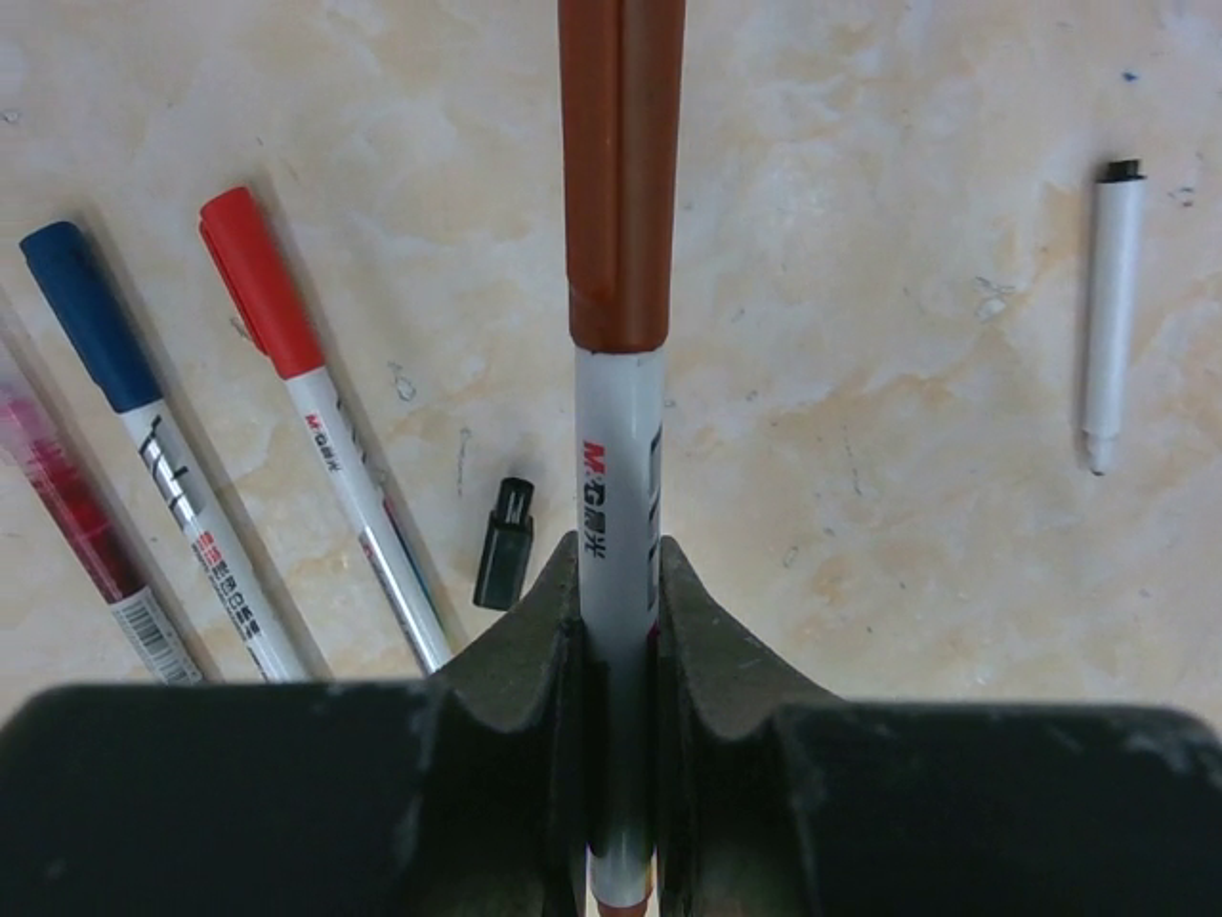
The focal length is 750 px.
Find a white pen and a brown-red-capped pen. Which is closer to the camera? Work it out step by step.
White pen: at (1121, 186), depth ≈ 18.4 cm
Brown-red-capped pen: at (621, 46), depth ≈ 6.2 cm
Comparison: 6.2 < 18.4
Closer: brown-red-capped pen
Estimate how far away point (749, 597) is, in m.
0.215
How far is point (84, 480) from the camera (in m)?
0.182
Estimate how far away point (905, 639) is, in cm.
22.5
